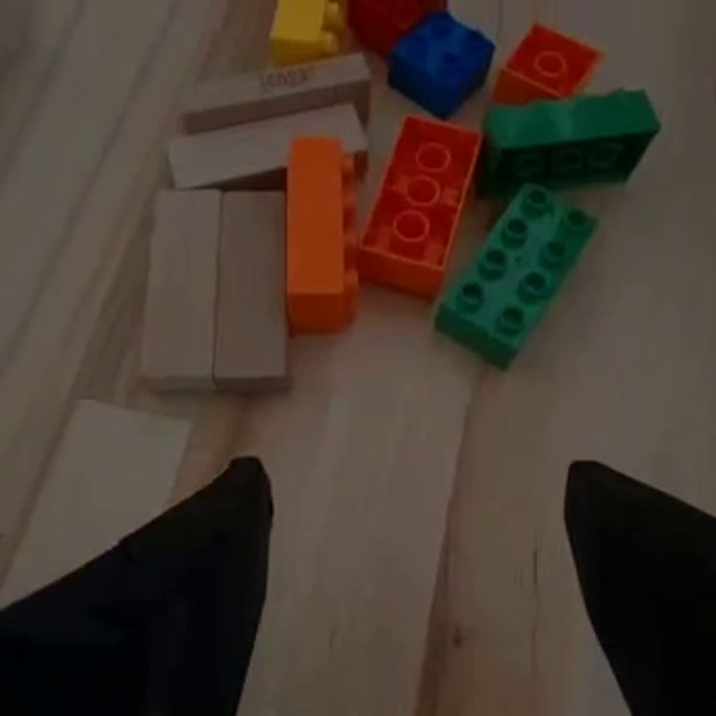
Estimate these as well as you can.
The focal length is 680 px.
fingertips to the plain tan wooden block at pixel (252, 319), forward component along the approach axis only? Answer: To be level with the plain tan wooden block at pixel (252, 319), the gripper must still advance 13.4 centimeters.
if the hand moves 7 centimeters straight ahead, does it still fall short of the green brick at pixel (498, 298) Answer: yes
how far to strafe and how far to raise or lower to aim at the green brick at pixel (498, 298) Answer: The planar move that aligns the end effector with the green brick at pixel (498, 298) is 3.6 centimeters right and 0.2 centimeters up.
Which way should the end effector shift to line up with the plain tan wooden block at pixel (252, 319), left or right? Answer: In this image, the plain tan wooden block at pixel (252, 319) sits on the gripper's left.
